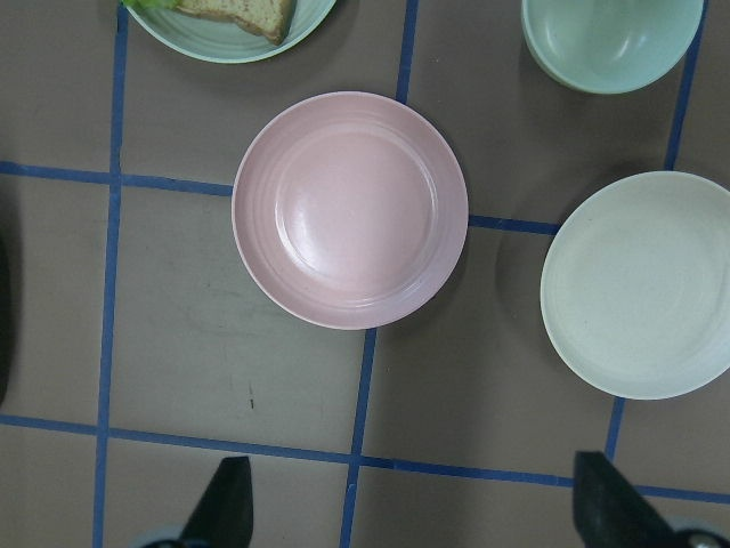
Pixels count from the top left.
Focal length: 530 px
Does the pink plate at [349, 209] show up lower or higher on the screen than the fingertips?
higher
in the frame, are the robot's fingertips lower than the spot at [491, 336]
yes
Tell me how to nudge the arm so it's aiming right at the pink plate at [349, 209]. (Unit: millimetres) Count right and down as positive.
-29, -83
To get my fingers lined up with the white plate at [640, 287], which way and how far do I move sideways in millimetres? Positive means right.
234
